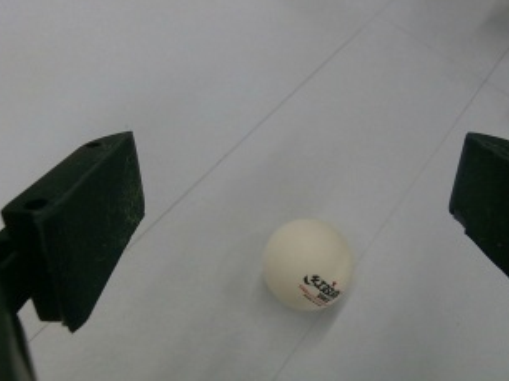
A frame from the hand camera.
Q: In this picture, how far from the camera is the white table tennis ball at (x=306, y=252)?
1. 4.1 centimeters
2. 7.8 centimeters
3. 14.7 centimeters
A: 3.
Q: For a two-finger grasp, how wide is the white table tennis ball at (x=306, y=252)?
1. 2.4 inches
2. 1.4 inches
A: 2.
